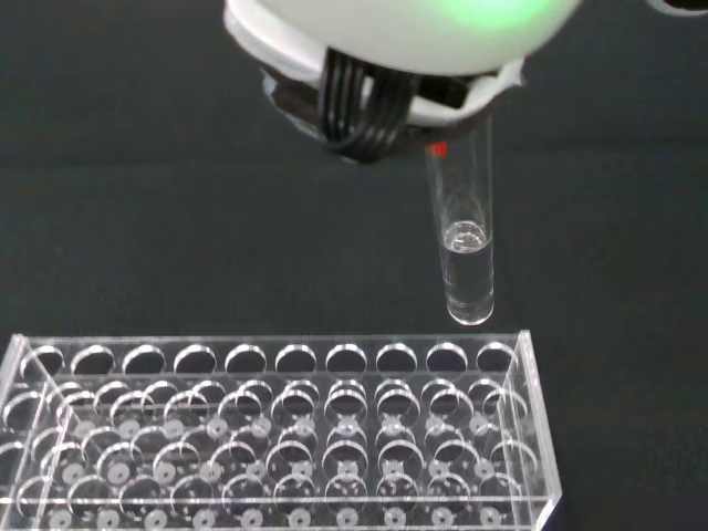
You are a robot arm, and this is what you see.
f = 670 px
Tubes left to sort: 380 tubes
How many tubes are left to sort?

380 tubes

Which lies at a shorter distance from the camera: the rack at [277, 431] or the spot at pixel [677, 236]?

the rack at [277, 431]

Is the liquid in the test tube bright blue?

No, it's clear

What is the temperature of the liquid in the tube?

I can't tell the liquid's temperature from a photo.

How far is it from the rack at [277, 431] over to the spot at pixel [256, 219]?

0.166 meters

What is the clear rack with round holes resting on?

A dark surface

